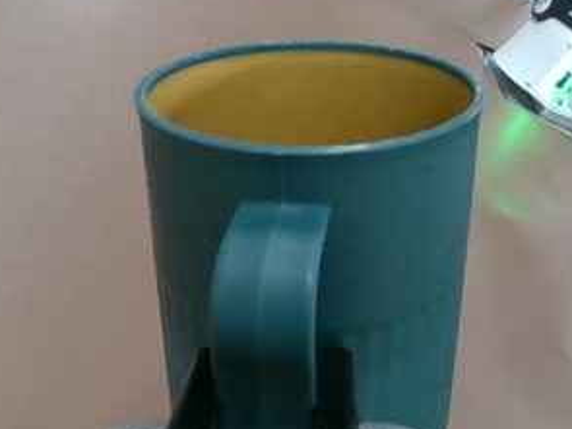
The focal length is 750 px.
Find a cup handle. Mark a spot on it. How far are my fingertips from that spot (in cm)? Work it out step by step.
Where the fingertips would meet: pixel (270, 391), depth ≈ 16.4 cm
Cup handle: pixel (262, 313), depth ≈ 11.8 cm
Forward = object depth − fingertip depth = 11.8 − 16.4 = -4.6 cm
Right of the fingertips ≈ 0.2 cm
Down from the fingertips ≈ -3.0 cm
Total distance = √(forward² + right² + down²) = √((-4.6)² + 0.2² + (-3.0)²) = 5.5 cm
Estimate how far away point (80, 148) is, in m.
0.475
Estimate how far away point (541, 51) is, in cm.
102.8
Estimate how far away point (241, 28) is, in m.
0.761
